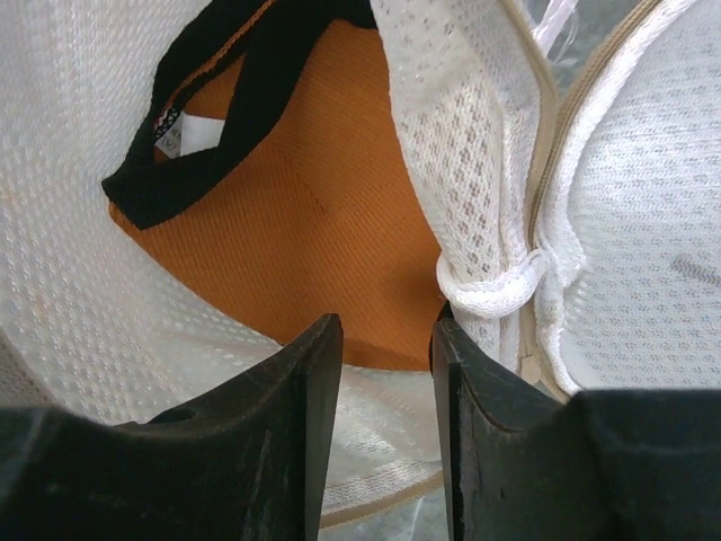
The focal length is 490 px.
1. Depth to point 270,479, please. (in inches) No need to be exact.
Roughly 3 inches.
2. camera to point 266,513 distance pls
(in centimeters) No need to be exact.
Roughly 8 centimeters.
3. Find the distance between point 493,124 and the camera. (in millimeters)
Roughly 105 millimeters.
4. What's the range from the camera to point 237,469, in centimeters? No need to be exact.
Roughly 7 centimeters.
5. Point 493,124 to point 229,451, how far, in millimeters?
Roughly 83 millimeters.
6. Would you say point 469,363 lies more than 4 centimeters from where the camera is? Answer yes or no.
Yes.
